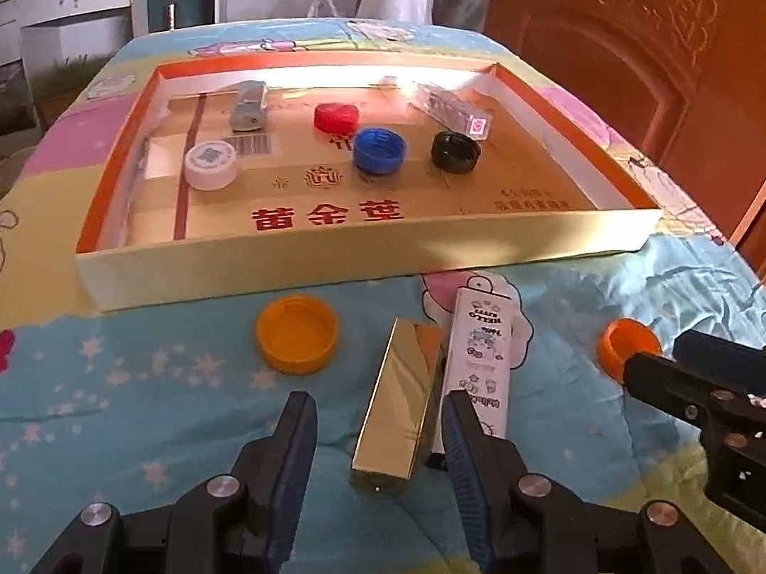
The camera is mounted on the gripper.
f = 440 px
[request] Would the cloth at pixel (x=50, y=408) have to move leftward in the picture to reach its centre? Format: JSON
[reply] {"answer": "no"}
[request] If this picture were projected onto a translucent screen, which side would the cloth at pixel (x=50, y=408) be on for someone watching from behind it: right or left? Format: JSON
[reply] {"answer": "right"}
